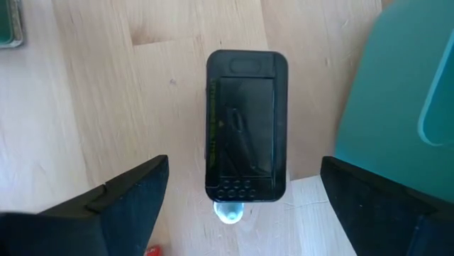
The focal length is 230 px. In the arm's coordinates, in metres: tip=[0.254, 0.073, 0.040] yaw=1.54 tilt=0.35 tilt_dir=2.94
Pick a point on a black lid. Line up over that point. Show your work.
Black lid: pixel (247, 124)
Going straight down, the gripper lands at: (248, 166)
Offset right in the image ~ -0.005 m
Offset up in the image ~ 0.019 m
Image right, in the arm's axes = (cos(yaw), sin(yaw)) = (cos(1.54), sin(1.54)) = (0.031, 1.000)
Image up, in the arm's axes = (-sin(yaw), cos(yaw)) = (-1.000, 0.031)
Move = offset right * image right + offset up * image up = -0.005 * (0.031, 1.000) + 0.019 * (-1.000, 0.031) = (-0.019, -0.004) m
Target = tip + move = (0.254, 0.073) + (-0.019, -0.004) = (0.235, 0.069) m
Length of the move = sqrt((-0.019)**2 + (-0.004)**2) = 0.019 m
Lined up to begin with (within 0.02 m)? 0.019 < 0.02, so yes
